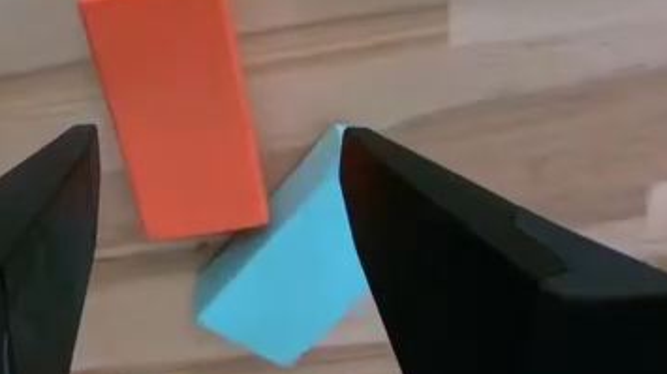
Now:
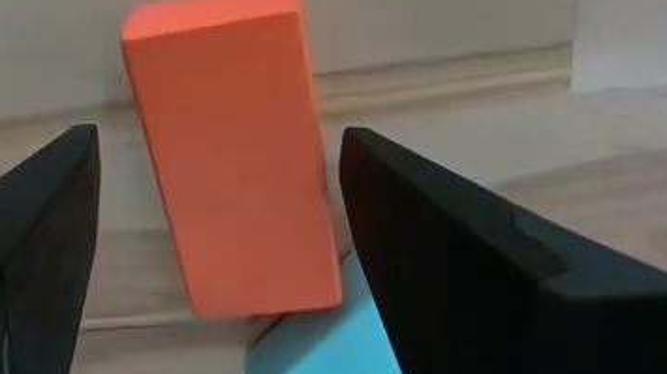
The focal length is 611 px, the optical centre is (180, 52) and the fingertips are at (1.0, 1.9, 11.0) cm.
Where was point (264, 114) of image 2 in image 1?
[195, 62]
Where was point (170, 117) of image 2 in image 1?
[122, 72]
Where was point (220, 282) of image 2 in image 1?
[171, 213]
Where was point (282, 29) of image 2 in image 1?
out of view
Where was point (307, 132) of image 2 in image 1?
[229, 76]
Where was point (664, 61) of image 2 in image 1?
[521, 18]
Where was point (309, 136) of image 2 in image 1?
[231, 79]
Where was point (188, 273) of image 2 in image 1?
[143, 207]
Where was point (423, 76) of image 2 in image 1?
[329, 33]
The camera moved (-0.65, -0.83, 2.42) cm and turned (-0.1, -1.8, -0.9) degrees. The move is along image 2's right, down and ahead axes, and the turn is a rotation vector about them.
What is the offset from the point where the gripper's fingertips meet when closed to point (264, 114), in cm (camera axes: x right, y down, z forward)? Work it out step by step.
In image 1: (195, 62)
Lens distortion: small
Without the rotation = (195, 62) rotated by (0.1, 1.8, 0.9) degrees = (214, 61)
Parallax in y = 61 - 114 = -53 px
Pixels from centre = 61 - 52 = 9 px
Depth = (focal length · move down - pixels from centre · move ahead) / parallax = (611 · (-0.83) - 9 · 2.42) / (-53) = (-507.13 - 21.78) / (-53) = -528.91 / (-53) = 10.0 cm
Right of the camera = (x - centre x) · depth / focal length = (264 - 180) · 10.0 / 611 = 1.4 cm
Down from the camera = (y - centre y) · depth / focal length = (114 - 52) · 10.0 / 611 = 1.0 cm
Offset = (right, down, depth) - fingertips = (1.4, 1.0, 10.0) - (1.0, 1.9, 11.0) = (0.4, -0.9, -1.0) cm
Between the fingers? maybe
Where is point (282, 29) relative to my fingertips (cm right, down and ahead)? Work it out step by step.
In image 1: out of view, so can't triangulate
Estimated depth ≈ 9.3 cm
Right of the camera = (x - centre x) · depth / focal length = (282 - 180) · 9.3 / 611 = 1.6 cm
Down from the camera = (y - centre y) · depth / focal length = (29 - 52) · 9.3 / 611 = -0.4 cm
Offset = (right, down, depth) - fingertips = (1.6, -0.4, 9.3) - (1.0, 1.9, 11.0) = (0.6, -2.3, -1.7) cm
Between the fingers? no
